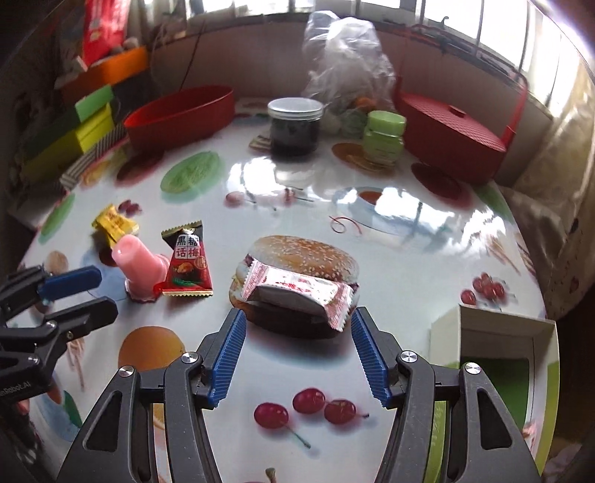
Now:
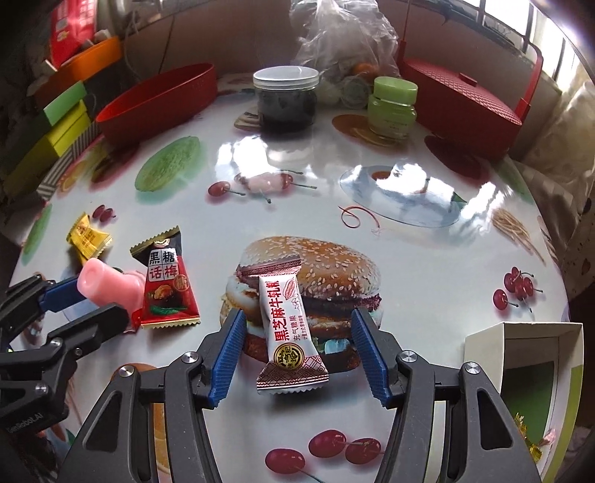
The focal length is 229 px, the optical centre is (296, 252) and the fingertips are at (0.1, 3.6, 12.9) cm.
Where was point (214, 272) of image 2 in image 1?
[227, 257]
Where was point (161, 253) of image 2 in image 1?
[188, 237]
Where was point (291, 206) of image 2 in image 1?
[292, 214]
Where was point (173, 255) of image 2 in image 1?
[196, 240]
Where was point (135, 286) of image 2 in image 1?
[159, 264]
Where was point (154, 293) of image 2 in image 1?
[177, 268]
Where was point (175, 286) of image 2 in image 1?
[196, 264]
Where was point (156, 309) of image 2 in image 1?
[178, 281]
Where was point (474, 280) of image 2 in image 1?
[442, 280]
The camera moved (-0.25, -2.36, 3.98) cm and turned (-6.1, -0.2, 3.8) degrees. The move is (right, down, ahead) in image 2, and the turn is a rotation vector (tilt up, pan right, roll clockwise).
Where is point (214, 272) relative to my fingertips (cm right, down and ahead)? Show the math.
In image 1: (227, 257)
Lens distortion: small
With the camera's turn undone = (227, 257) rotated by (6.1, 0.2, -3.8) degrees = (227, 237)
Shift in y = 237 - 272 = -35 px
Pixels from centre = 237 - 252 = -15 px
Depth = (focal length · move down - pixels from centre · move ahead) / shift = (229 · (-2.36) - (-15) · 3.98) / (-35) = (-540.44 - (-59.7)) / (-35) = -480.74 / (-35) = 13.7 cm
Right of the camera ≈ -5.2 cm
Down from the camera ≈ 1.2 cm
Offset = (right, down, depth) - fingertips = (-5.2, 1.2, 13.7) - (0.1, 3.6, 12.9) = (-5.3, -2.4, 0.8) cm
Between the fingers? no
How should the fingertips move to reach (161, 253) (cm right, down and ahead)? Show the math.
In image 1: (188, 237)
Lens distortion: large, but it has little effect on this depth
With the camera's turn undone = (188, 237) rotated by (6.1, 0.2, -3.8) degrees = (186, 220)
Shift in y = 220 - 253 = -33 px
Pixels from centre = 220 - 252 = -32 px
Depth = (focal length · move down - pixels from centre · move ahead) / shift = (229 · (-2.36) - (-32) · 3.98) / (-33) = (-540.44 - (-127.36)) / (-33) = -413.08 / (-33) = 12.5 cm
Right of the camera ≈ -8.4 cm
Down from the camera ≈ 0.0 cm
Offset = (right, down, depth) - fingertips = (-8.4, 0.0, 12.5) - (0.1, 3.6, 12.9) = (-8.5, -3.6, -0.4) cm
Between the fingers? no
